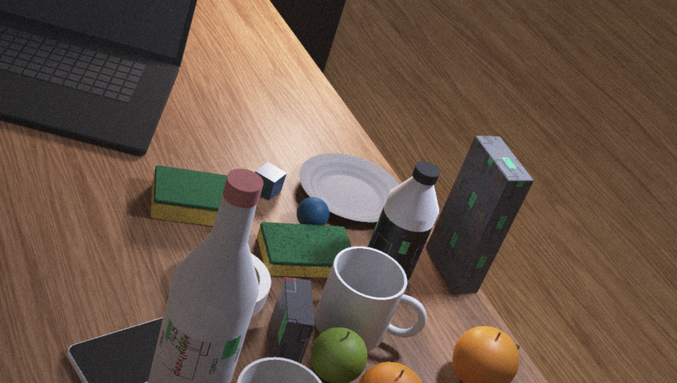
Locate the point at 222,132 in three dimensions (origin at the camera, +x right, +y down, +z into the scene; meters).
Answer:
(-0.167, -0.085, 1.334)

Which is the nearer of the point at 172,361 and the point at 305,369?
the point at 172,361

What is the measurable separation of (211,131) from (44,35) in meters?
0.30

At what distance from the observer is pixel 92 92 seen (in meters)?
1.30

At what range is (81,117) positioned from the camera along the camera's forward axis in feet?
4.09

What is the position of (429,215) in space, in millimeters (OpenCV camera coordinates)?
(107, 29, 1093)

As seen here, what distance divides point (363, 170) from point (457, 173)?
1.51 metres

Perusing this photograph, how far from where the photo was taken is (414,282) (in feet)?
3.90

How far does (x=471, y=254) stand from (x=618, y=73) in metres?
2.82

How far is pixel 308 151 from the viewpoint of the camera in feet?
4.45

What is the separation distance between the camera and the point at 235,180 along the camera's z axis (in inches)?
29.34

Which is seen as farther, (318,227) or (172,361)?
(318,227)

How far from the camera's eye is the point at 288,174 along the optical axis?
1.30 metres

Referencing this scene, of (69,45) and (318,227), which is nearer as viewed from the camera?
(318,227)

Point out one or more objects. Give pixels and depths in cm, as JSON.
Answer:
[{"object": "bottle", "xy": [212, 294], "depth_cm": 78.1}, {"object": "box", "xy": [291, 320], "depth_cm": 95.9}]

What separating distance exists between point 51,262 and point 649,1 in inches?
160.61

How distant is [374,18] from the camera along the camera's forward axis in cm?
350.9

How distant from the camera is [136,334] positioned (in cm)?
97.9
